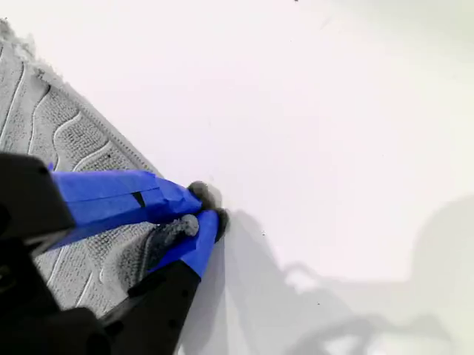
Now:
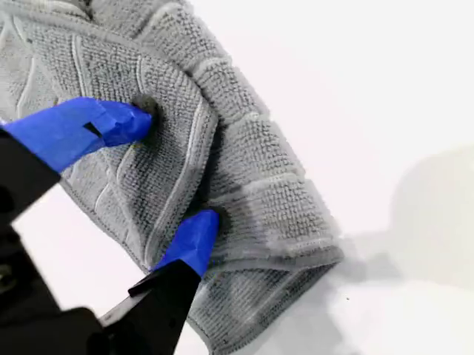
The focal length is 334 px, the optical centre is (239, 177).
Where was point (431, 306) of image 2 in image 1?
out of view
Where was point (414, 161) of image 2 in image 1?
out of view
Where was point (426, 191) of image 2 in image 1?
out of view
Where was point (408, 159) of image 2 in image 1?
out of view
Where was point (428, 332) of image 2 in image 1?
out of view
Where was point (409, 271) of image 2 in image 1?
out of view
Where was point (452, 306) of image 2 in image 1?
out of view
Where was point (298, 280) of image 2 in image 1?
out of view
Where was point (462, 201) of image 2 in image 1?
out of view
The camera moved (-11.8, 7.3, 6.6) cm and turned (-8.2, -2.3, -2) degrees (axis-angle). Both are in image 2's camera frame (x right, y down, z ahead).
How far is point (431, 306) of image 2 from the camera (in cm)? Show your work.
Match in image 1: out of view, so can't triangulate
Estimated depth ≈ 11.0 cm
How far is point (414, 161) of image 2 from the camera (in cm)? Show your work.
Match in image 1: out of view, so can't triangulate
Estimated depth ≈ 10.4 cm
